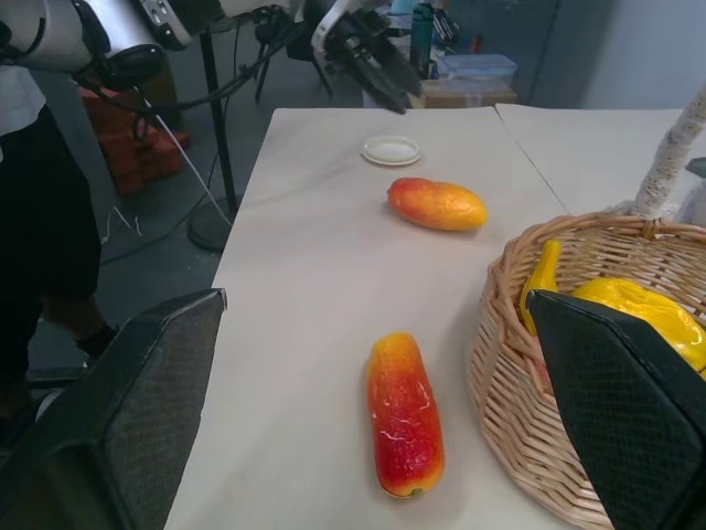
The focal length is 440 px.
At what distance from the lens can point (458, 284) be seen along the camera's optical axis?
1.338 ft

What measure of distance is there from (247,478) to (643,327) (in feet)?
0.85

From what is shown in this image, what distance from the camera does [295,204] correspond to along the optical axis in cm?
52.1

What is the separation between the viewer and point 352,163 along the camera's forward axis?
60.2cm

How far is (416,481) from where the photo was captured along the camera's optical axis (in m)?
0.24

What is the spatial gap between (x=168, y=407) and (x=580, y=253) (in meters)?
0.34

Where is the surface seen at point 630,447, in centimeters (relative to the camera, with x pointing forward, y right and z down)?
(6.6, 4.3, 2.8)

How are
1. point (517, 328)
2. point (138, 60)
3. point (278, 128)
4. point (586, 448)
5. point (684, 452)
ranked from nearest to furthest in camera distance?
point (684, 452) → point (586, 448) → point (517, 328) → point (138, 60) → point (278, 128)

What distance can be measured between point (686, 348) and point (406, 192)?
27.2 cm

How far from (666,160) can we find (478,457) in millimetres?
238

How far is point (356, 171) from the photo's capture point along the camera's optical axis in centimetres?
58.5

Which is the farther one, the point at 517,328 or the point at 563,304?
the point at 517,328

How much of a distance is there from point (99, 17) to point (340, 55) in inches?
7.26

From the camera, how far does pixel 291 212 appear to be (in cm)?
50.8

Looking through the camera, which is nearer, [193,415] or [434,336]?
[193,415]

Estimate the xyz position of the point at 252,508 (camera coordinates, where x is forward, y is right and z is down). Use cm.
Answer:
(25.7, -5.7, 14.4)

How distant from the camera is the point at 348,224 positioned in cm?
48.9

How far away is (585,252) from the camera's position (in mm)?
341

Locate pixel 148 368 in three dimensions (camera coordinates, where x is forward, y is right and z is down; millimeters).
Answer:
(64, -29, 15)

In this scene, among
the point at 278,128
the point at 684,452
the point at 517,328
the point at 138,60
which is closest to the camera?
the point at 684,452

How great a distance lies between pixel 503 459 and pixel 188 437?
24.6 centimetres

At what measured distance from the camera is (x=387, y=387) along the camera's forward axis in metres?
0.28

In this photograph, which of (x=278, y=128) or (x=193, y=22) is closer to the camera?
(x=193, y=22)
